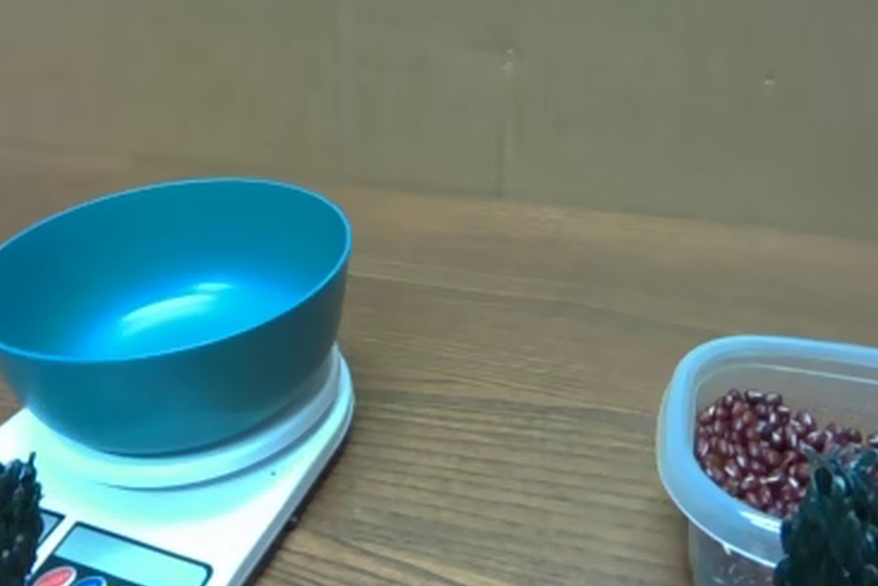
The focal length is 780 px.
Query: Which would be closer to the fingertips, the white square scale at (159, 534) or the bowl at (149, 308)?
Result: white square scale
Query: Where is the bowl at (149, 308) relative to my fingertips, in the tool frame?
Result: 14.9 cm to the left, 14.7 cm down, 28.8 cm forward
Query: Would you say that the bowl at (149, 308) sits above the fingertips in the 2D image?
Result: yes
